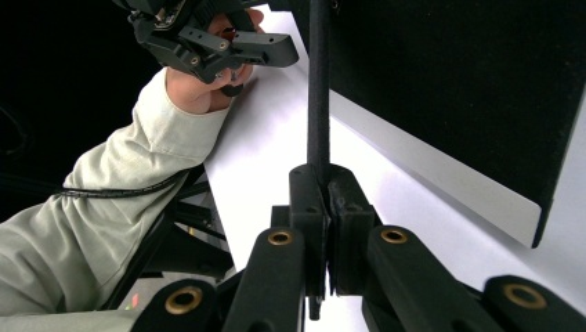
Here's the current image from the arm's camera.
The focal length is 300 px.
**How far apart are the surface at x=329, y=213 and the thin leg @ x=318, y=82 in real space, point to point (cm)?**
4.1 cm.

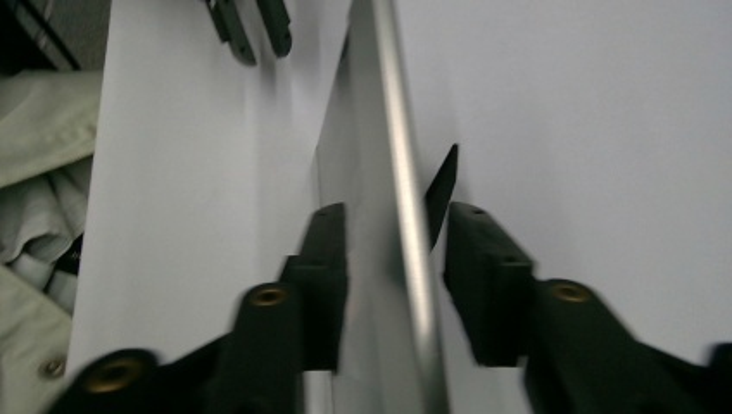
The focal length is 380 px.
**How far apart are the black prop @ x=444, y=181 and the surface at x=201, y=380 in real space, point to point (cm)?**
19.2 cm.

